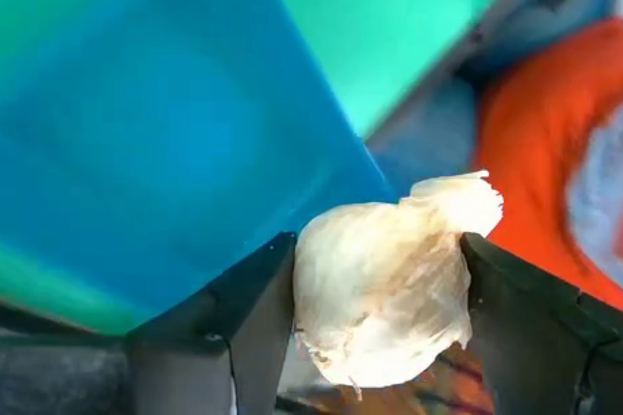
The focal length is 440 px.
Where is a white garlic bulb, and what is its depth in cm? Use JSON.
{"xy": [381, 293], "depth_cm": 9.0}
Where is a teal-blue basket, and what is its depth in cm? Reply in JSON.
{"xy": [132, 130], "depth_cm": 22.8}
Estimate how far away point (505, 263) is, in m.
0.086
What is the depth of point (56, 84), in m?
0.199
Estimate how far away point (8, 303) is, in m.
0.233
